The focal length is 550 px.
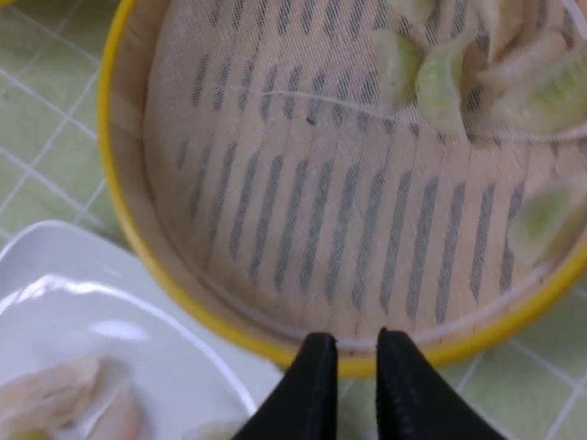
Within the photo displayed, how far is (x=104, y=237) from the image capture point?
34.1 centimetres

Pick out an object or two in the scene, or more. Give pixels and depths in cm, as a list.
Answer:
- cloth liner (299, 98): 30.7 cm

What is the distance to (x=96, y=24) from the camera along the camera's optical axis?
1.241 feet

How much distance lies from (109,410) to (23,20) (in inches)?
10.46

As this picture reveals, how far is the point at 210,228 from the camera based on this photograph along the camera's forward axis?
0.30 metres

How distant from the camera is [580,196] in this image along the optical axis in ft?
0.80

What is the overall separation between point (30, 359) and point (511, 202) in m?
0.28

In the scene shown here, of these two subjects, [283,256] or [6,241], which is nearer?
[283,256]

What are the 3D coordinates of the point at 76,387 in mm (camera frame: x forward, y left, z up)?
(313, 118, -91)

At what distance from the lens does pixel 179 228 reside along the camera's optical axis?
29.8 centimetres

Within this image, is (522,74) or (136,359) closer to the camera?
(522,74)

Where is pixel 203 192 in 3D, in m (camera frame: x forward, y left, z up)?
(0.304, 0.048, 0.015)

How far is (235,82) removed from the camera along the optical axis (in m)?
0.32

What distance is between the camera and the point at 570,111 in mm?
250

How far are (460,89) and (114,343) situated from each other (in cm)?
23.2

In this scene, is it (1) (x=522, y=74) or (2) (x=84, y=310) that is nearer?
(1) (x=522, y=74)

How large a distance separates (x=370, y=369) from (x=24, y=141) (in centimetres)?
27.1

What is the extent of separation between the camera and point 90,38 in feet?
1.24
